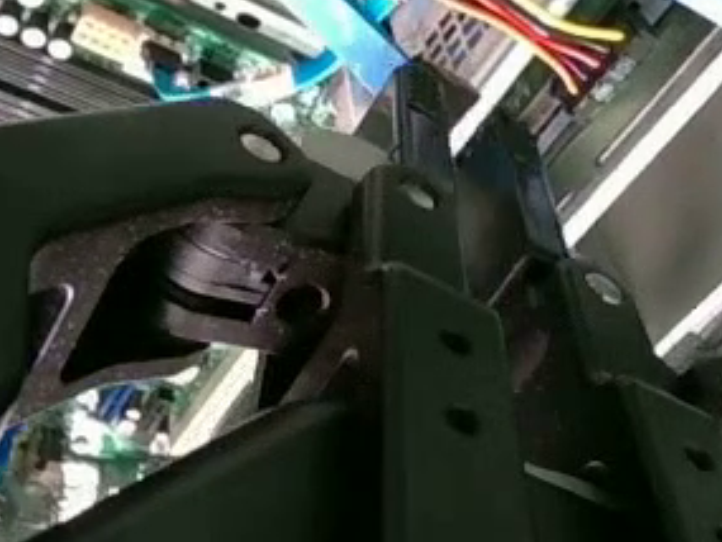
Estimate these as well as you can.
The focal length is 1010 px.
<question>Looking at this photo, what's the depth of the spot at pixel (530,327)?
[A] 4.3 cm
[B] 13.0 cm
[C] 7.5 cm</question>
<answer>[B] 13.0 cm</answer>
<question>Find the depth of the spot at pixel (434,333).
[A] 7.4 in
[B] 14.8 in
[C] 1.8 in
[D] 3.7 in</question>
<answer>[D] 3.7 in</answer>
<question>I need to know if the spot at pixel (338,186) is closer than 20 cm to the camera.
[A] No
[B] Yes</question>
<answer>[B] Yes</answer>
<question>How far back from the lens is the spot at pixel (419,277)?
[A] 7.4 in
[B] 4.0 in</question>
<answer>[B] 4.0 in</answer>
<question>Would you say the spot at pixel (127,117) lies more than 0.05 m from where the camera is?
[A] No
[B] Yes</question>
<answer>[B] Yes</answer>
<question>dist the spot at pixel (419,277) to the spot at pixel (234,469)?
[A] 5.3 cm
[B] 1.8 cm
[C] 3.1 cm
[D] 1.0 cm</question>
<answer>[C] 3.1 cm</answer>
